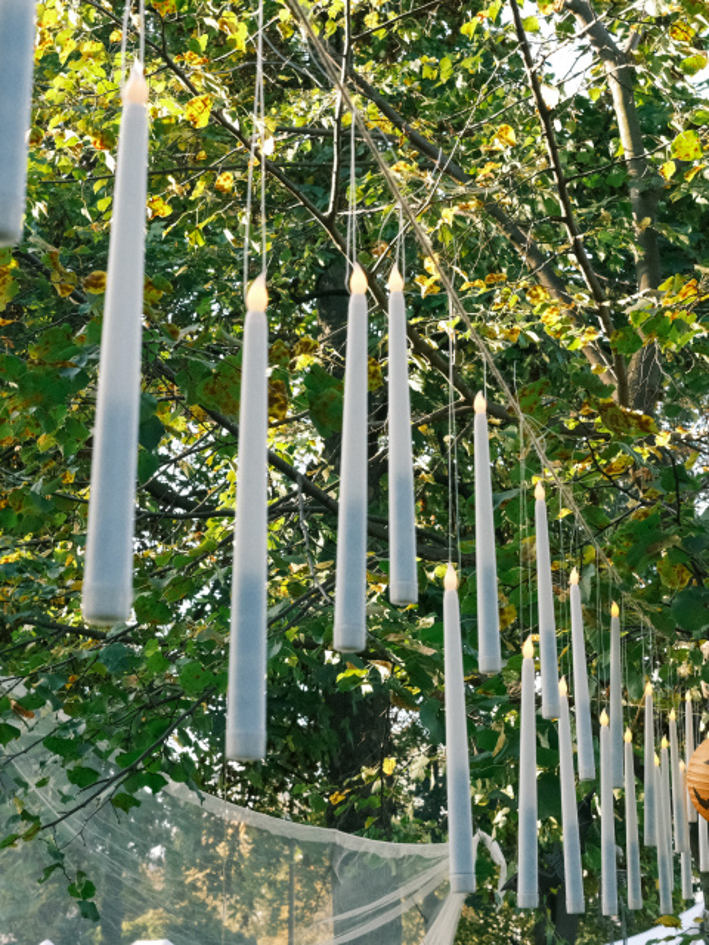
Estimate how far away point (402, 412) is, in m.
1.323
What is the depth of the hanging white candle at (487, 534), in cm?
161.6
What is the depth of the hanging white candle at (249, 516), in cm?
87.9
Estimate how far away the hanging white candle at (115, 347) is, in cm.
68.1
